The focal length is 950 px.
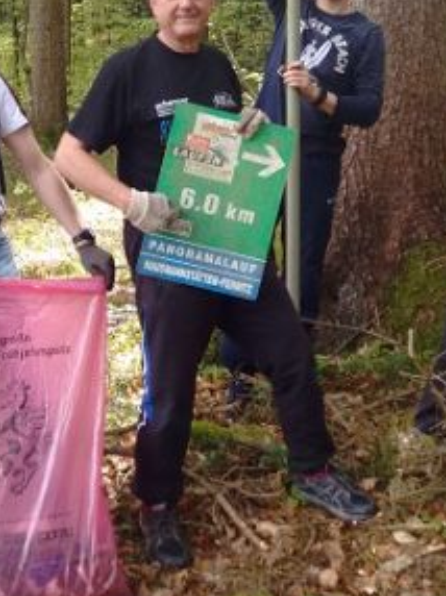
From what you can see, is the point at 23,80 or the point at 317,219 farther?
the point at 23,80

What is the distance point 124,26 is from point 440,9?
43.3 feet

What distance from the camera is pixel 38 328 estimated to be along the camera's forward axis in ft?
11.0

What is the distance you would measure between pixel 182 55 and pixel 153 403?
127 cm

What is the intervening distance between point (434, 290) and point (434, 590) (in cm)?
176

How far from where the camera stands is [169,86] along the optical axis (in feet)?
10.9

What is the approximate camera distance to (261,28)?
15041 millimetres

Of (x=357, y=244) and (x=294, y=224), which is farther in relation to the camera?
(x=357, y=244)

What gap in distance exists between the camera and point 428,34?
4.80 meters

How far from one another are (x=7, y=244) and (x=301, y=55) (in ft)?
5.08

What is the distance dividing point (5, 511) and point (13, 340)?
569mm

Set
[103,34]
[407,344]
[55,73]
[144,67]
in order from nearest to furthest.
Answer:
1. [144,67]
2. [407,344]
3. [55,73]
4. [103,34]

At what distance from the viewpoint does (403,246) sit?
4944 millimetres

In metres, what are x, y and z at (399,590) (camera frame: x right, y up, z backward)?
(0.61, -1.01, -3.48)

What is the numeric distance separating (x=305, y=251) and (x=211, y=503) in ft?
4.29

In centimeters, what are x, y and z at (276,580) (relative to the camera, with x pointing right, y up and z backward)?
(19, -100, -355)

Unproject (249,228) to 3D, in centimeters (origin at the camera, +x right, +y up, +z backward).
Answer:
(9, 25, -341)

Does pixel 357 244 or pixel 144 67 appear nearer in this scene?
pixel 144 67

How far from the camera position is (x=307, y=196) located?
4.38 meters

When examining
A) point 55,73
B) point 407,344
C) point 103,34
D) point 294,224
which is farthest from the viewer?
point 103,34

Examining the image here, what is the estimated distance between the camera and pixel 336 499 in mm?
3808

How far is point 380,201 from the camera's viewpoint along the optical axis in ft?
16.1

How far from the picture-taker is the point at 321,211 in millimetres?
4447
